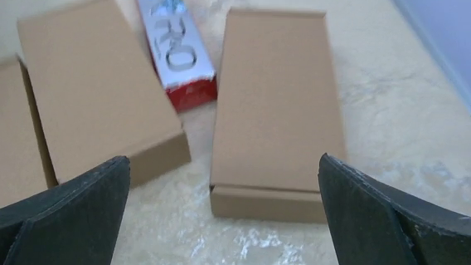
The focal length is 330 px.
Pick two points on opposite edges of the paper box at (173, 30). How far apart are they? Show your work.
Actual span ~ 4.7 cm
Edge pixels: (148, 42), (194, 22)
Span in the image = sqrt((194 - 148)**2 + (42 - 22)**2) = 50 px
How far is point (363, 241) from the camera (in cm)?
10.1
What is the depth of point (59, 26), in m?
0.29
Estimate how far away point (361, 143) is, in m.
0.28
